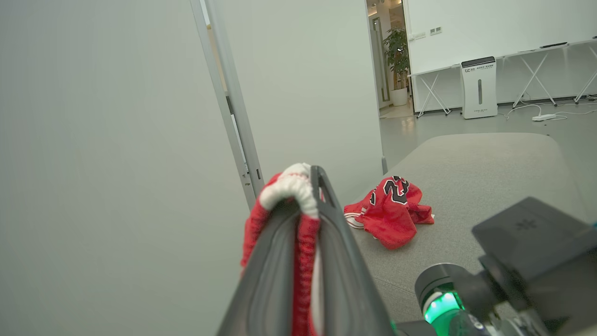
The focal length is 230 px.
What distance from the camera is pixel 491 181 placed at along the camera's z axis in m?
0.608

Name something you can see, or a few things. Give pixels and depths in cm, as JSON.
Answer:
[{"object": "white floor appliance", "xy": [478, 87], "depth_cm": 275.7}, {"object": "seat", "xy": [469, 173], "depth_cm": 67.9}]

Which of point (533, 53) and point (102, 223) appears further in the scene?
point (533, 53)

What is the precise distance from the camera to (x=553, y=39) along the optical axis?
7.836ft

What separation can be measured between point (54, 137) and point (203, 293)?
495 millimetres

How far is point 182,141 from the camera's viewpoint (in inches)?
22.59

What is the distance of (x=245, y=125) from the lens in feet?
2.315

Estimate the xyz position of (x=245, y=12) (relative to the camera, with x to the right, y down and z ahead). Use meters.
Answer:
(-0.160, -0.469, 0.675)

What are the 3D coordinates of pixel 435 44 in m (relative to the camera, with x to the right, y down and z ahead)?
(1.923, -1.732, 3.118)

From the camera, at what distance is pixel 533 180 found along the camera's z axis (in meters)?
0.575

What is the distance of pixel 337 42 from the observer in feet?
3.367

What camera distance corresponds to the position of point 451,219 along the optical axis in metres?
0.504

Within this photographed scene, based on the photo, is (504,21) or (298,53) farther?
(504,21)

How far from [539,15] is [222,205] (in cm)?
389.1

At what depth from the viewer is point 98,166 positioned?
45.3 cm

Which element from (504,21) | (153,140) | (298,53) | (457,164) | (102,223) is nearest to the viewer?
(102,223)

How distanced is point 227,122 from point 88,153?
0.321 meters

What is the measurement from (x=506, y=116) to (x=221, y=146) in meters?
3.490
